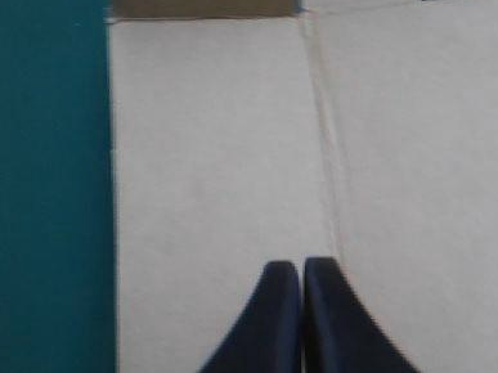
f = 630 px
Input: Please say distance from gripper finger tip until the teal-green cover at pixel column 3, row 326.
Output: ~229 millimeters.
